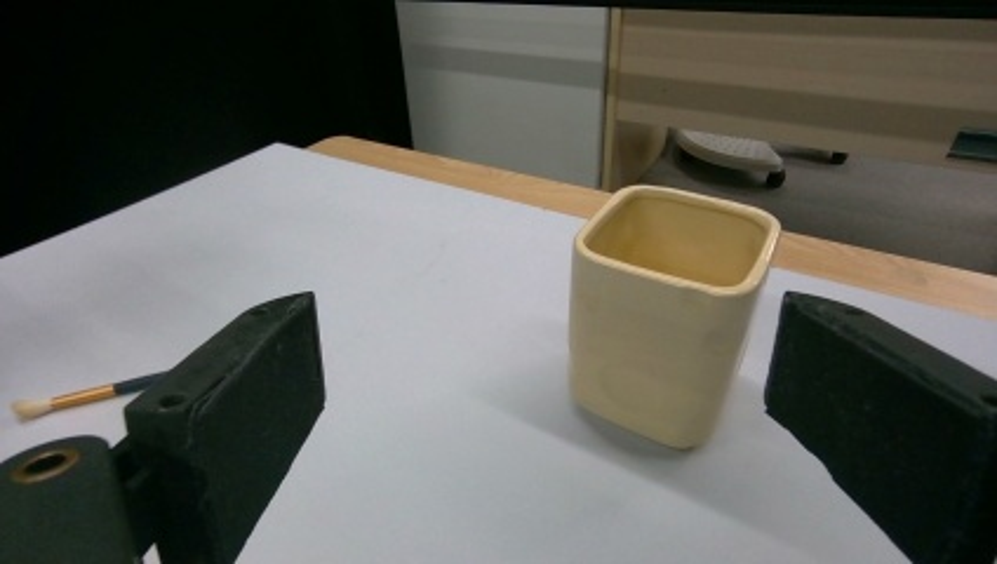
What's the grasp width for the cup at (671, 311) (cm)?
approximately 7.9 cm
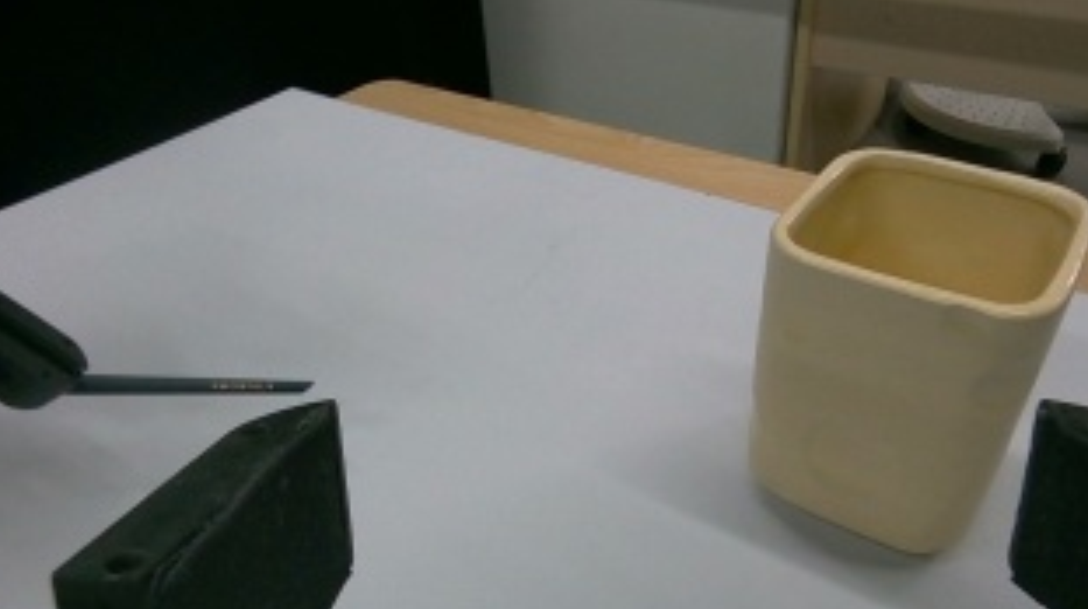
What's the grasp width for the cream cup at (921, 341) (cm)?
approximately 7.9 cm
